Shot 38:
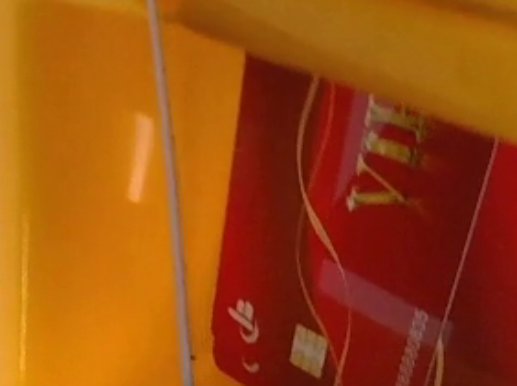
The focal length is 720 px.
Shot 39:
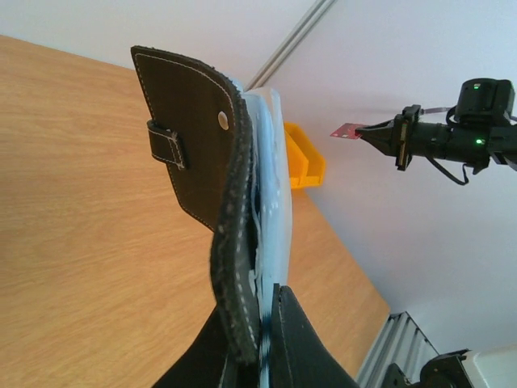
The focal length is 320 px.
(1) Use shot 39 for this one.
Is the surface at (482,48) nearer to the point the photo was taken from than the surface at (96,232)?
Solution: no
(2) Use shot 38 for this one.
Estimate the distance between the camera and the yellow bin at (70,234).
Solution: around 12.5 centimeters
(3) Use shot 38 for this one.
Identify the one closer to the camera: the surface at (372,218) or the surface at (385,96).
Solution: the surface at (385,96)
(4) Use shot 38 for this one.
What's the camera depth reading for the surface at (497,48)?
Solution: around 6.7 centimeters
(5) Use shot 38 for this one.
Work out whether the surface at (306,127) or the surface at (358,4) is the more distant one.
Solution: the surface at (306,127)
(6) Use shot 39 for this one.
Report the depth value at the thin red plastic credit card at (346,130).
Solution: around 66.1 centimeters
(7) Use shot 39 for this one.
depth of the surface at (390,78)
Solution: around 73.9 centimeters
